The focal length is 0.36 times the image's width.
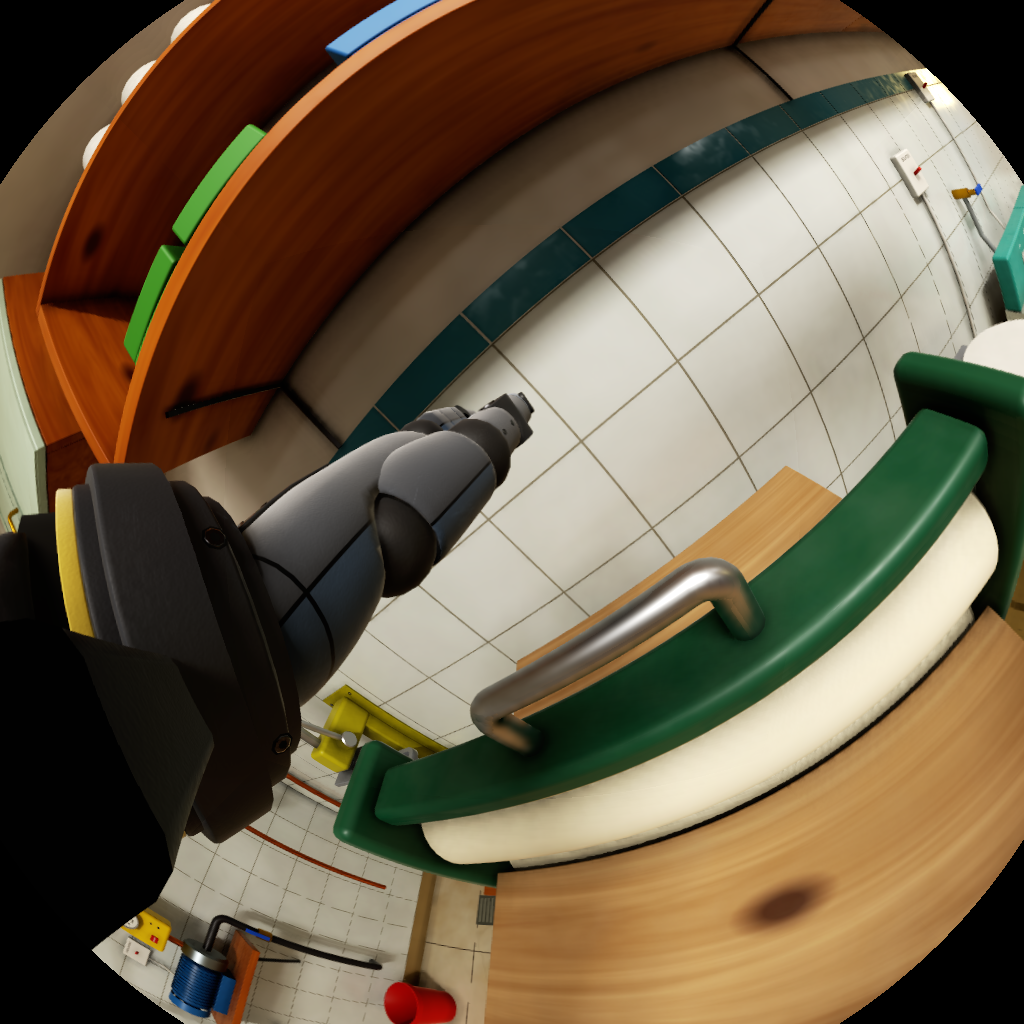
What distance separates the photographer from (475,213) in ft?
1.032

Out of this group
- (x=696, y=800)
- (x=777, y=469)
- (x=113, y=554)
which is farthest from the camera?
(x=777, y=469)

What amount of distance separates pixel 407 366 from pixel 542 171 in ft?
0.942

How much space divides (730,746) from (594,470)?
345mm

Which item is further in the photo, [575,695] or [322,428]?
[322,428]

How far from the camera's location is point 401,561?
7.0cm

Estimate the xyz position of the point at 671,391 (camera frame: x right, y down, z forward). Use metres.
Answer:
(0.187, -0.141, 0.386)

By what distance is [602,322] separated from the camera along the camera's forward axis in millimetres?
360

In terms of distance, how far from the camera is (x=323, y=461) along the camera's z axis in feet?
1.462

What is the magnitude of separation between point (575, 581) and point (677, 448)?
225mm

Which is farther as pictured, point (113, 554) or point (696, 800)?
point (696, 800)

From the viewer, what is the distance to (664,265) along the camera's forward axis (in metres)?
0.325

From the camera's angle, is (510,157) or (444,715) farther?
(444,715)

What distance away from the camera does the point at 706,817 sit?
0.165 m

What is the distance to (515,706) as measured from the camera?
0.138 m

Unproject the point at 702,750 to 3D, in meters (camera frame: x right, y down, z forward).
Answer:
(0.092, 0.115, 0.134)

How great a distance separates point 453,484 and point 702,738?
6.54 inches

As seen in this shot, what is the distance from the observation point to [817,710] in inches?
4.27

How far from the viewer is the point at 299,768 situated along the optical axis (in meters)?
0.898

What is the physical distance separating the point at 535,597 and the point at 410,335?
0.383 m

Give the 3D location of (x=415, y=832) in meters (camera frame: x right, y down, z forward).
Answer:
(-0.077, 0.257, 0.207)

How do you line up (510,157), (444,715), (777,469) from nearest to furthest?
(510,157) < (777,469) < (444,715)

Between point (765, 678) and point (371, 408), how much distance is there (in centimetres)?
45.1
